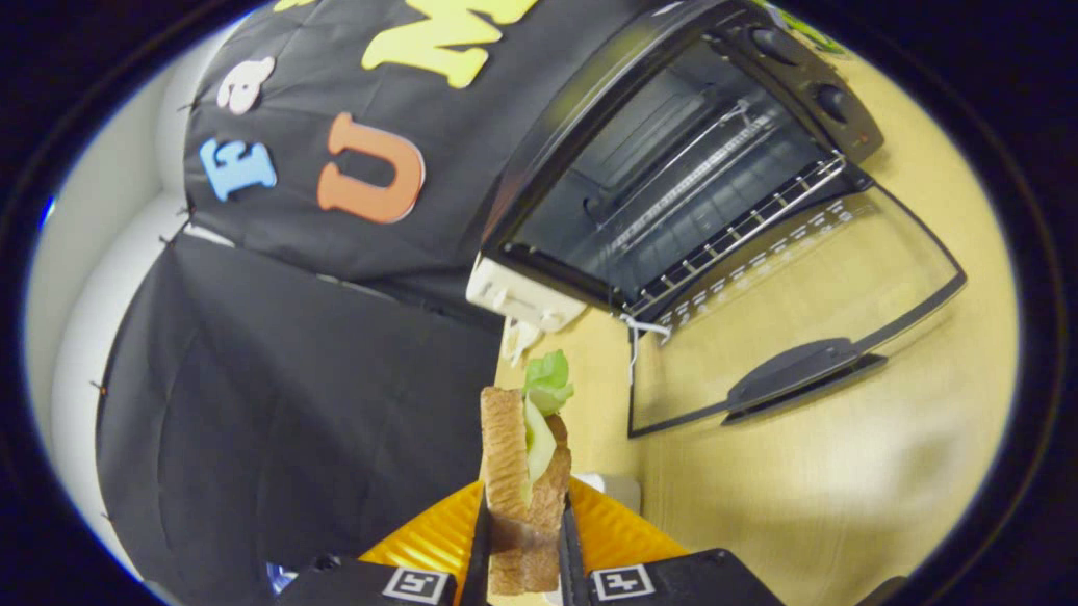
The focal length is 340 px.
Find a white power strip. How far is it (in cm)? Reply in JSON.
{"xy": [521, 294], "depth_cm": 39.8}
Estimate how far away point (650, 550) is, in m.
0.078
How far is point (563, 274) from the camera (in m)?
0.275
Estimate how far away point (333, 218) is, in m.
0.667
